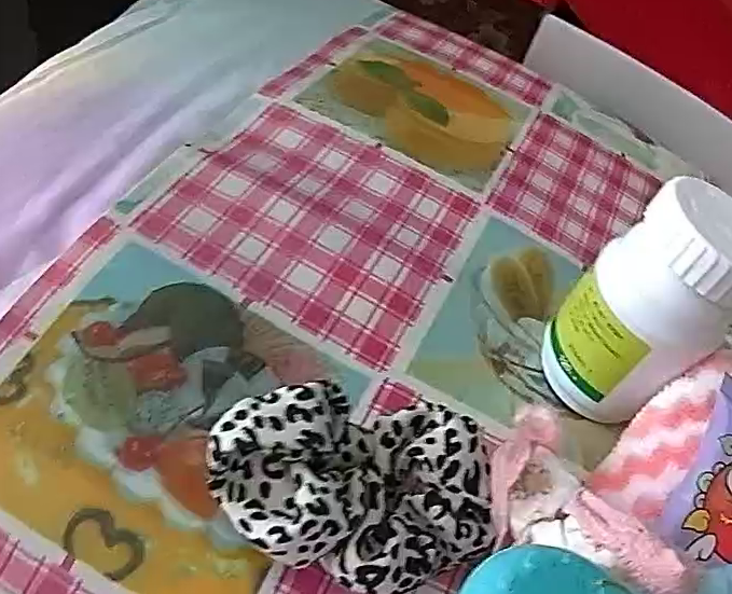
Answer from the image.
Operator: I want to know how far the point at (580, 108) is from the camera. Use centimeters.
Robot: 43.1 cm
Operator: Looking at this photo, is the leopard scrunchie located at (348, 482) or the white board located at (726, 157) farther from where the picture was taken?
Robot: The white board
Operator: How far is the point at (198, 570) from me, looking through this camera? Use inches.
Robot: 7.3 in
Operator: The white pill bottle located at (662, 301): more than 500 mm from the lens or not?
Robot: No
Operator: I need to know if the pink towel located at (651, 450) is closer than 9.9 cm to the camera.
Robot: No
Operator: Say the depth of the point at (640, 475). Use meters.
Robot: 0.211 m
